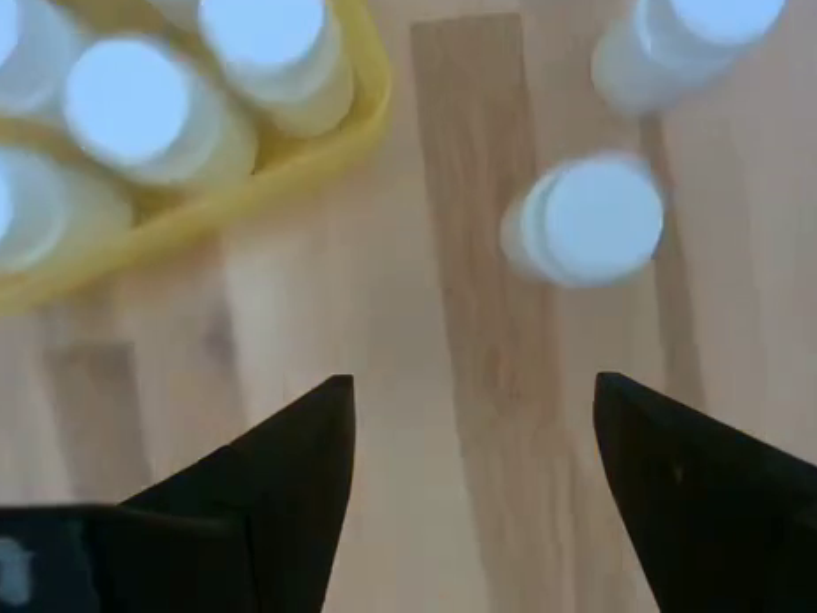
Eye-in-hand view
Q: In a 180-degree rotated copy of this photo, is the gripper to the left of the bottle near (269, 22)?
A: Yes.
Q: Would a small leftward shift of the gripper, as seen by the wrist camera, take it toward or away from the bottle near (269, 22)?
A: Toward.
